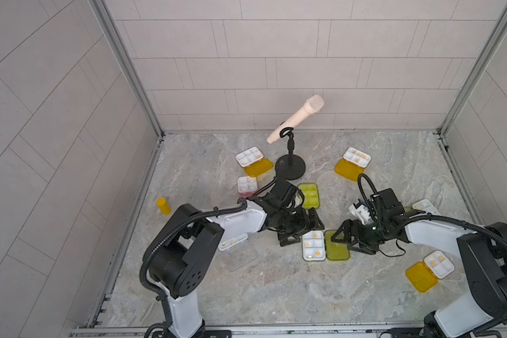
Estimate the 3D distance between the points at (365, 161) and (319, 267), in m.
0.44
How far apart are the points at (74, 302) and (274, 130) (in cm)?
70.5
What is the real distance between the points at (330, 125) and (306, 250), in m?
0.55
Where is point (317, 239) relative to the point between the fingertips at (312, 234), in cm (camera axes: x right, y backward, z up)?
1.7, -2.9, -2.1
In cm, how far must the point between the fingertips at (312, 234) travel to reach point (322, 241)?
4.5
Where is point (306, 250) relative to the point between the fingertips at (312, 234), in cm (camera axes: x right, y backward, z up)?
-1.8, -0.2, -4.8
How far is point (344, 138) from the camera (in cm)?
121.6
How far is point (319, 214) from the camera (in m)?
0.99
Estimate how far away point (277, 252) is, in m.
0.90
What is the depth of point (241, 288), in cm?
83.6
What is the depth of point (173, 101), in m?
1.15
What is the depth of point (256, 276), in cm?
85.6
